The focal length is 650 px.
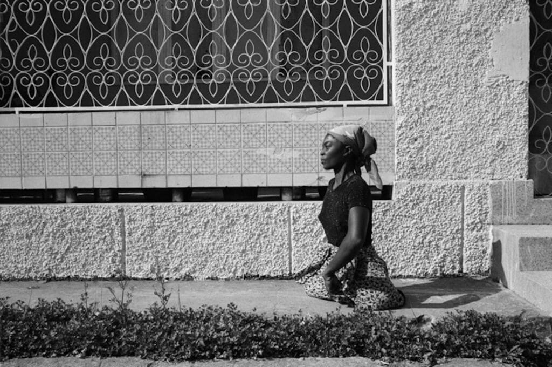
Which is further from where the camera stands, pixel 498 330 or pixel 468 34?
pixel 468 34

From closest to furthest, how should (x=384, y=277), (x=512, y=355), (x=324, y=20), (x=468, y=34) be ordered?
(x=512, y=355)
(x=384, y=277)
(x=468, y=34)
(x=324, y=20)

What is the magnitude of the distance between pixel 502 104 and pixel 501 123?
17 centimetres

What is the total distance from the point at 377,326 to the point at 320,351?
0.40m

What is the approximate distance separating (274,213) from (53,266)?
6.89ft

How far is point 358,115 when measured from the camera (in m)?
5.91

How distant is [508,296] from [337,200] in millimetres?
1632

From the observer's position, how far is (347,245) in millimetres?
4445

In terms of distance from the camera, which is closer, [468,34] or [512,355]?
[512,355]

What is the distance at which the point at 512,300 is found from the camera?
498 cm

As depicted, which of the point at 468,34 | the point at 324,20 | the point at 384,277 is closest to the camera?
the point at 384,277

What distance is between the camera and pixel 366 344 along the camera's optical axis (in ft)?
13.4

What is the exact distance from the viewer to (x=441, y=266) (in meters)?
5.80

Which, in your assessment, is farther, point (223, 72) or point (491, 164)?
point (223, 72)

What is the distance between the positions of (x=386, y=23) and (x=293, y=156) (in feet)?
4.89

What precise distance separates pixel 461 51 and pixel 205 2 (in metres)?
3.69

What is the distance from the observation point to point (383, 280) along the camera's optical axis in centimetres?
473

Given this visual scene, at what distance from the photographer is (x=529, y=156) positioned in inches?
235

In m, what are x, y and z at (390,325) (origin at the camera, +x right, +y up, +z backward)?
(0.74, -0.91, -4.19)

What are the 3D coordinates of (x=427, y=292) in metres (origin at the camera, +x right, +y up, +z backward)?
(1.23, -0.89, -5.25)

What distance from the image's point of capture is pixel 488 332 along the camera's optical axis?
4.06m

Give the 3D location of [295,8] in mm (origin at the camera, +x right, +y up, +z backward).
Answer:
(240, 2127, -7902)

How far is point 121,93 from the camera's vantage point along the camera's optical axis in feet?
28.5
